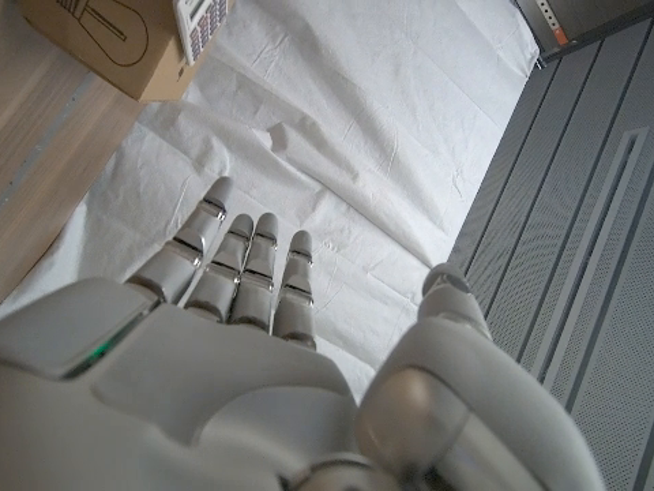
Input: Quick one: depth of the small brown cardboard box at (x=119, y=41)?
Output: 7.8 inches
Input: Identify the one closer to the camera: the spot at (x=91, y=145) or the spot at (x=376, y=340).
Output: The spot at (x=91, y=145)
Input: Which one's further back, the spot at (x=492, y=313) or the spot at (x=585, y=49)?
Output: The spot at (x=585, y=49)
Input: Which is farther from the spot the photo was taken from, the spot at (x=537, y=222) or the spot at (x=620, y=289)?
Output: The spot at (x=537, y=222)
Input: Please tell me the depth of the spot at (x=119, y=153) as seen from the camera.
Output: 21.5 inches
Input: Report the point-to-point distance between the spot at (x=492, y=313) and the small brown cardboard box at (x=119, y=41).
Output: 64.0 inches
